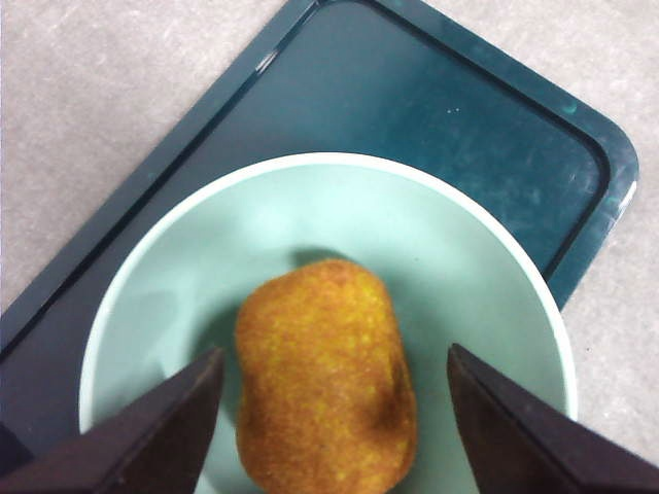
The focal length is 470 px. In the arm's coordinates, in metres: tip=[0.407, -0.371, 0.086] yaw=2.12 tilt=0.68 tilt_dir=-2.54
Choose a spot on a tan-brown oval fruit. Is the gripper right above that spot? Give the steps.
Tan-brown oval fruit: pixel (324, 376)
Going straight down, the gripper lands at: (342, 362)
Error right in the picture ≈ -0.004 m
Error up in the picture ≈ -0.003 m
Picture right, in the arm's axes = (cos(yaw), sin(yaw)) = (cos(2.12), sin(2.12)) = (-0.522, 0.853)
Picture up, in the arm's axes = (-sin(yaw), cos(yaw)) = (-0.853, -0.522)
Move = error right · picture right + error up · picture up = -0.004 · (-0.522, 0.853) + (-0.003) · (-0.853, -0.522) = (0.005, -0.002) m
Target = tip + move = (0.407, -0.371) + (0.005, -0.002) = (0.412, -0.373) m
Length of the move = √(0.005² + (-0.002)²) = 0.005 m
Lined up (within 0.02 m)? 0.005 < 0.02, so yes
